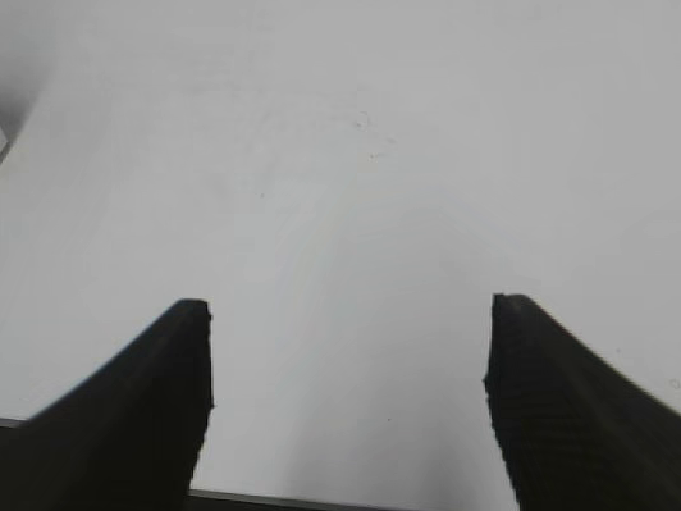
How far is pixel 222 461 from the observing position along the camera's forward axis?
1.075ft

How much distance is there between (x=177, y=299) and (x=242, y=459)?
0.10 m

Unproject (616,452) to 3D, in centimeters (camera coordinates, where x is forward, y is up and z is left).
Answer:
(7.2, -2.2, -3.1)

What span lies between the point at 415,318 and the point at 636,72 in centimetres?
30.4

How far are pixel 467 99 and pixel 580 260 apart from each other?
0.514 ft

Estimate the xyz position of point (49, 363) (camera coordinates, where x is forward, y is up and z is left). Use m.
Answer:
(0.352, -0.057, 0.157)

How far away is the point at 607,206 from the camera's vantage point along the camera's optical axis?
0.43 m

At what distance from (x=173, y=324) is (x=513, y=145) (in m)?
0.39

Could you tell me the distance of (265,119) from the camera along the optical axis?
45.8 cm

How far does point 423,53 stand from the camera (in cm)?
50.6

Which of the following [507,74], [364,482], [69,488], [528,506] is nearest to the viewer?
[69,488]

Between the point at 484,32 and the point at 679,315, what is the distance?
0.28m

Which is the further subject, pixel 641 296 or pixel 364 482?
pixel 641 296

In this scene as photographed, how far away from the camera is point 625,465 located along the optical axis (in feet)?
0.23

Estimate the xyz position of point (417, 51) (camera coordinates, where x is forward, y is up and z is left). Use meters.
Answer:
(0.507, 0.168, -0.064)

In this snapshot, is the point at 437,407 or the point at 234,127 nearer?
the point at 437,407

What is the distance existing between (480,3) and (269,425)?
41.0 cm

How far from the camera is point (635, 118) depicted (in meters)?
0.48

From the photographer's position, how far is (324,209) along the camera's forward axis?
1.364 ft

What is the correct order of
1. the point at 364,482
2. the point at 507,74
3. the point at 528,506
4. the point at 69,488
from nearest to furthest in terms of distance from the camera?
1. the point at 69,488
2. the point at 528,506
3. the point at 364,482
4. the point at 507,74

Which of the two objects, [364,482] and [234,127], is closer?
[364,482]

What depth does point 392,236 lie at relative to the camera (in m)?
0.41

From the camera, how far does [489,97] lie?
482mm
